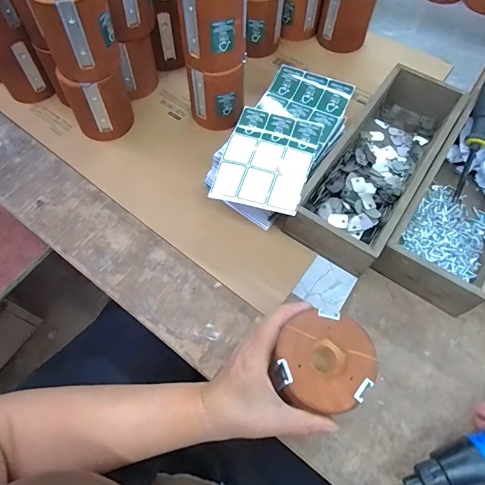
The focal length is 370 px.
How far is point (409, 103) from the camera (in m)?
0.43
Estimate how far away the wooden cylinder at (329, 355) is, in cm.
31.3
